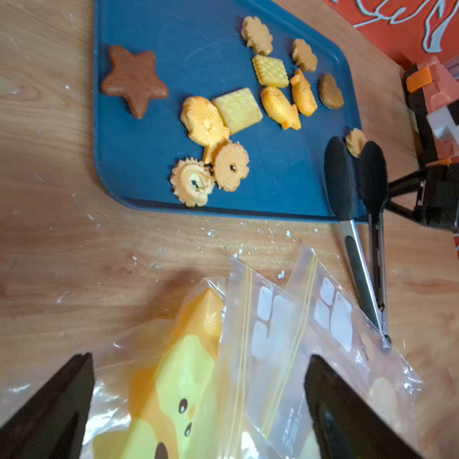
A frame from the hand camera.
The arm brings its fingertips to the tray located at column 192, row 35 by translating the gripper 1 cm left, 13 cm up and 25 cm forward.
Measured left/right from the fingertips, the brown star-shaped cookie sits 5 cm left.
In the pointing direction, the distance still to close between the jaws and the brown star-shaped cookie is 16 cm.
